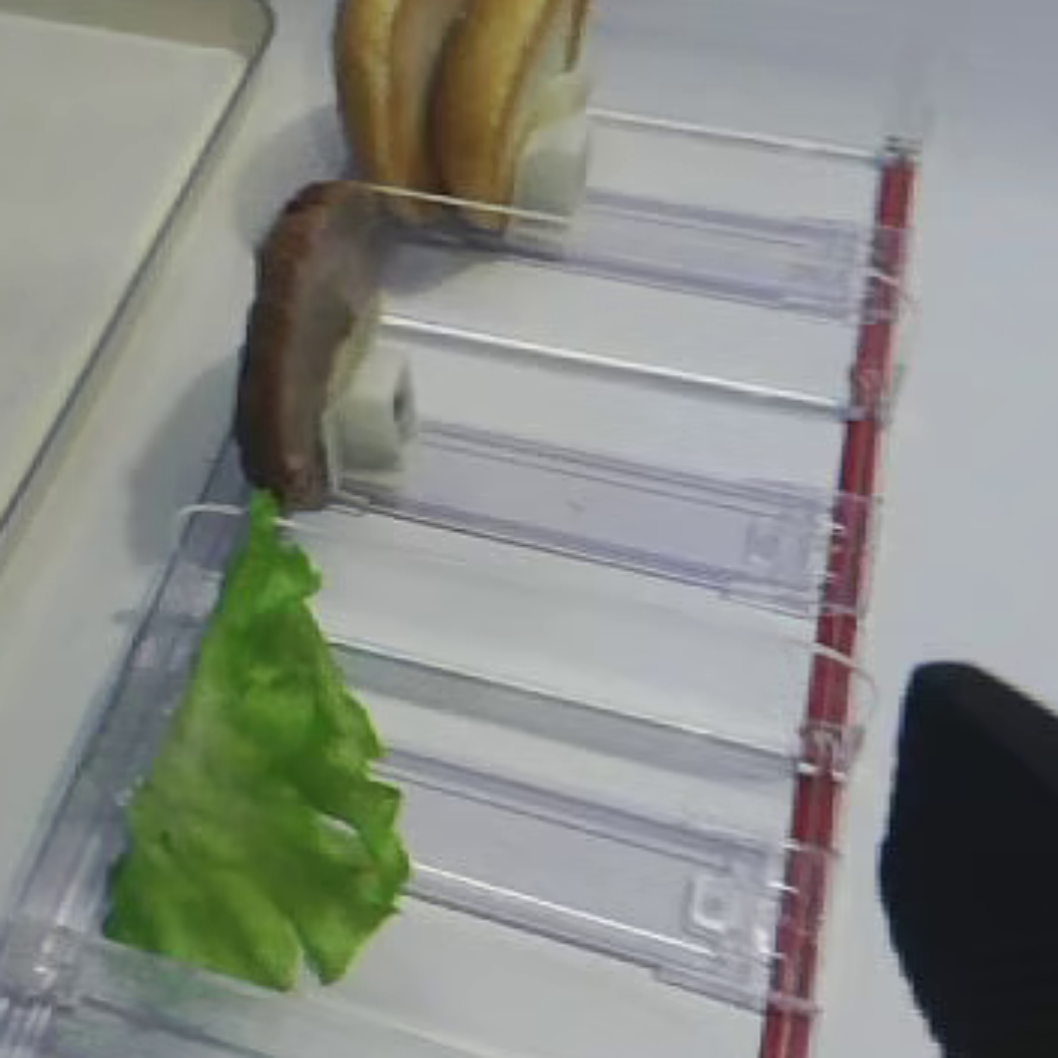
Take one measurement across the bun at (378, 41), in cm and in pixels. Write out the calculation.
Physical size ≈ 3.3 cm
Endpoints: (334, 33), (440, 54)
Size in pixels = √((440 - 334)² + (54 - 33)²) = 108 px
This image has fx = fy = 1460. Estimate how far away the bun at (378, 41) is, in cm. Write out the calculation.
Depth = focal length · physical size / size in pixels = 1460 · 3.3 / 108 = 44.6 cm
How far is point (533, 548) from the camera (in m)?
0.420
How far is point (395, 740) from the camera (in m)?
0.386
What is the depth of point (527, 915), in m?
0.356
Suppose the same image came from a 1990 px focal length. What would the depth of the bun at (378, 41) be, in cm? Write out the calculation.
Depth = focal length · physical size / size in pixels = 1990 · 3.3 / 108 = 60.8 cm
